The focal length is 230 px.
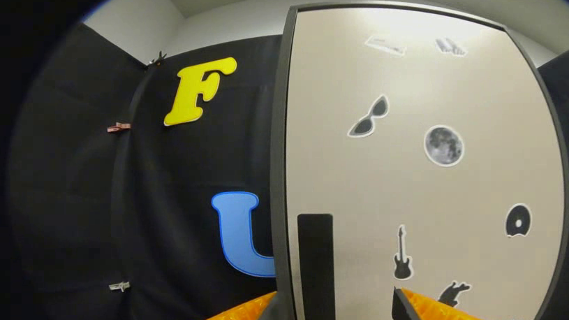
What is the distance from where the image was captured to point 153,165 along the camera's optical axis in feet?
2.362

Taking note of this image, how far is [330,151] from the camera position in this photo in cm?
21.9

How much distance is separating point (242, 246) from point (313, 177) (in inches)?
21.10

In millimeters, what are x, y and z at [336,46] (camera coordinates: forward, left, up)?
(252, -57, 169)

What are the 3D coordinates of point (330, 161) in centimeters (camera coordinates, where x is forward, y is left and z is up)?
(21.6, -4.5, -0.1)

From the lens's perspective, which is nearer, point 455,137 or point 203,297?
point 455,137

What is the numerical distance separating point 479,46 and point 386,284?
376 millimetres

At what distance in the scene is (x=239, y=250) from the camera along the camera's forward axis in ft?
2.104

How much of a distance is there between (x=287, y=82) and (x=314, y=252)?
21.7cm

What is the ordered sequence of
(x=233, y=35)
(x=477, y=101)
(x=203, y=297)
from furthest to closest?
(x=233, y=35)
(x=203, y=297)
(x=477, y=101)

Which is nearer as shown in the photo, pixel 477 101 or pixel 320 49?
pixel 477 101

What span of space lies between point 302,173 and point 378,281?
0.143 meters

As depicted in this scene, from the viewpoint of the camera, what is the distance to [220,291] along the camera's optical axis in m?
0.624

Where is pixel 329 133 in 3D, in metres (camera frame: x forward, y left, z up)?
(0.224, -0.044, 0.031)

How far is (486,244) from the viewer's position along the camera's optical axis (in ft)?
0.461

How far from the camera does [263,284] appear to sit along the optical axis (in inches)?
25.17

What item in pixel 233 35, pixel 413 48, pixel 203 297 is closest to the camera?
pixel 413 48

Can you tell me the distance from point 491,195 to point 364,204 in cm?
13.9

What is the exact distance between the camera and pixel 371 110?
21.6cm

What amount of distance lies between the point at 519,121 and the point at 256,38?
0.994 metres

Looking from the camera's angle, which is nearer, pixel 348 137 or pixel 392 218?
pixel 392 218

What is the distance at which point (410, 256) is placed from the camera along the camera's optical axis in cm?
16.7

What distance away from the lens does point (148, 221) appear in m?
0.663
